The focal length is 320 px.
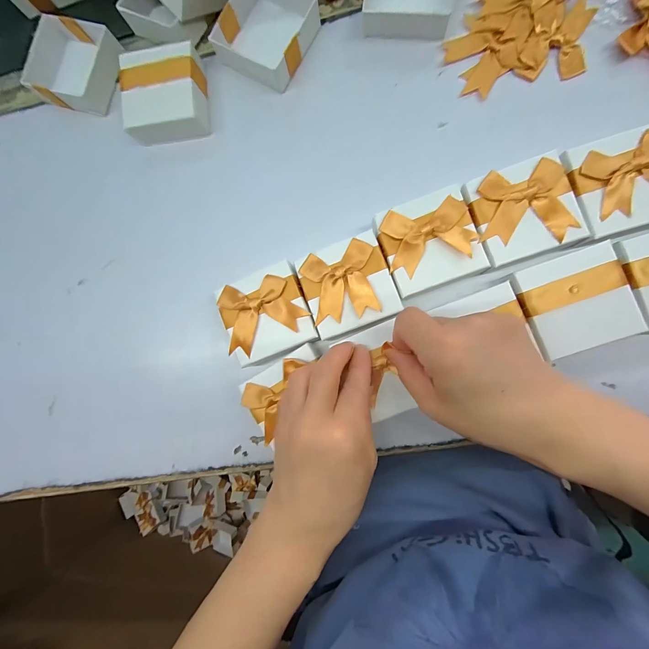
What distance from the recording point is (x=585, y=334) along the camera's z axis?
226 mm

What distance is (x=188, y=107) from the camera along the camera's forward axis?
0.28m

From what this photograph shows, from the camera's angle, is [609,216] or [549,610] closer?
[549,610]

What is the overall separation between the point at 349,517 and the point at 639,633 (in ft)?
0.48

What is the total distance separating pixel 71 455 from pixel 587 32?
717 millimetres

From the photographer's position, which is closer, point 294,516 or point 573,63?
point 294,516

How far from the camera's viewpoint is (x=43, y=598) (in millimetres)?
763

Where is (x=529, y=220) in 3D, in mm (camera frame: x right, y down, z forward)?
(151, -77, 234)

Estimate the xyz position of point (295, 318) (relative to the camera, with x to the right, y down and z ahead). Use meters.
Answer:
(-0.023, -0.005, 0.254)

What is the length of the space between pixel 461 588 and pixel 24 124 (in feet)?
1.81

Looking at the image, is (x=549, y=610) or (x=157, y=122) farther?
(x=157, y=122)

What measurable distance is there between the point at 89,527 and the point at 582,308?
1.26 m

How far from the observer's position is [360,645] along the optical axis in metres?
0.17

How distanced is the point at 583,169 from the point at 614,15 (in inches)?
5.54

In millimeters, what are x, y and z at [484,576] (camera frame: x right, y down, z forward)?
(101, 160, 201)

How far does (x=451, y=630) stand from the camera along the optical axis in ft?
0.57

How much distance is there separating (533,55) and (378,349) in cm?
27.0

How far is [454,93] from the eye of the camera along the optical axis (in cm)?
27.0

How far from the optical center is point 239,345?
10.20 inches

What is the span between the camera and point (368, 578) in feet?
0.74

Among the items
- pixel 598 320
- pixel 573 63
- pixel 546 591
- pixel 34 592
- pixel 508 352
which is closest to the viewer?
pixel 508 352

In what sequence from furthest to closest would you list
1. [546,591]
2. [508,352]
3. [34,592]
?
1. [34,592]
2. [546,591]
3. [508,352]

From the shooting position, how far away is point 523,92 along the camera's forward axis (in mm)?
263
